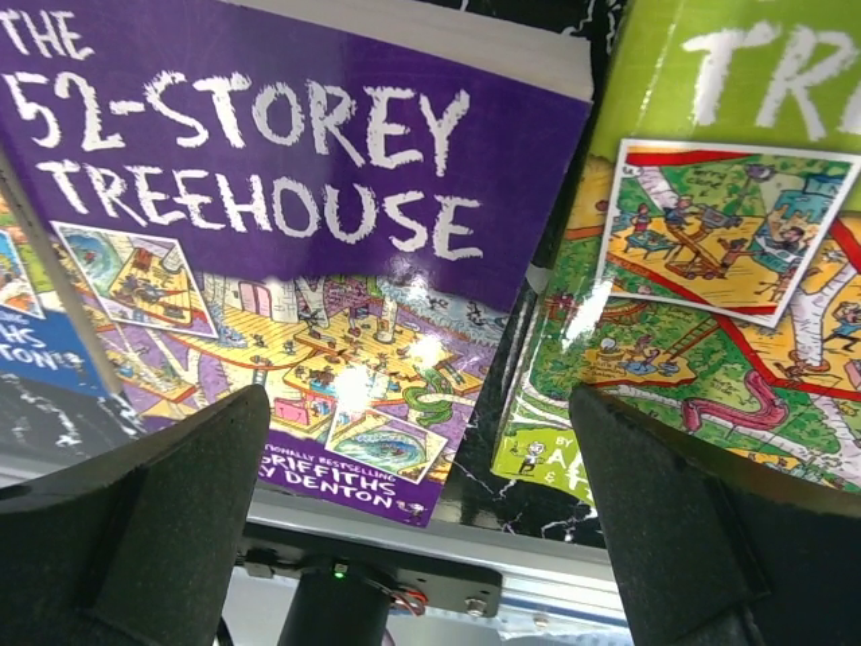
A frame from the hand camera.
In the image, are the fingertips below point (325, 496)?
no
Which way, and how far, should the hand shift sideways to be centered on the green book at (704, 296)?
2.3 in right
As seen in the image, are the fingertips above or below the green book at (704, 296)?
below
